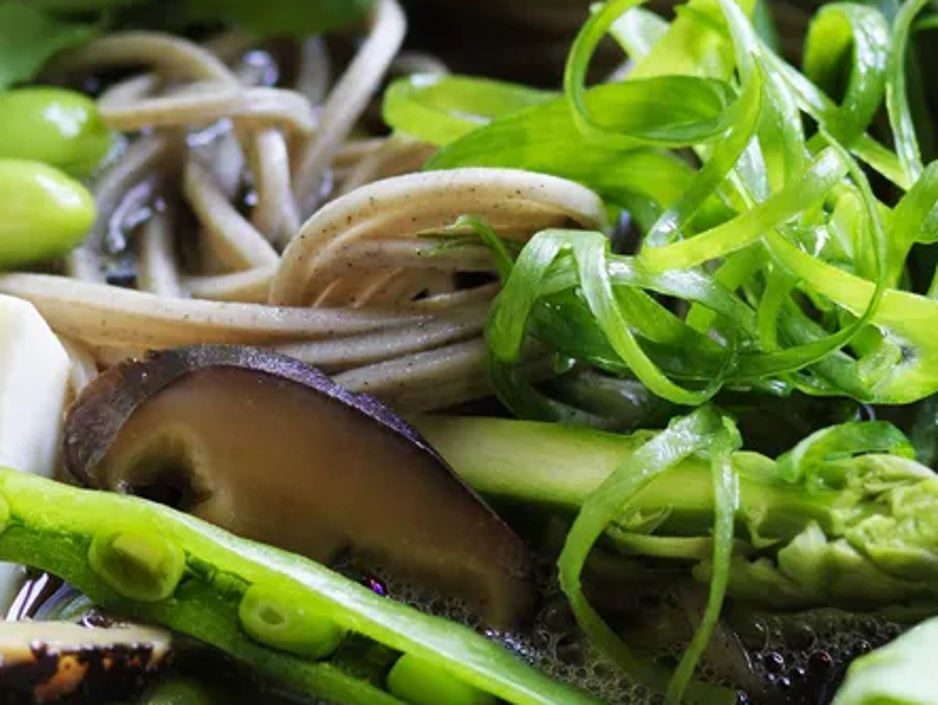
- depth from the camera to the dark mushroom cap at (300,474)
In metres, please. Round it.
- Somewhere near 0.27 metres.
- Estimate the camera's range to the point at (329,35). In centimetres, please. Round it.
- Roughly 34 centimetres from the viewpoint.
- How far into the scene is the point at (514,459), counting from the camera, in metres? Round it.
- Approximately 0.27 metres.
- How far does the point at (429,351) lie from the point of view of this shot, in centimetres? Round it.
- Its depth is about 29 centimetres.
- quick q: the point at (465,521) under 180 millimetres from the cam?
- no
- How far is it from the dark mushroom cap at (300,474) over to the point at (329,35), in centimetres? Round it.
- About 8 centimetres.
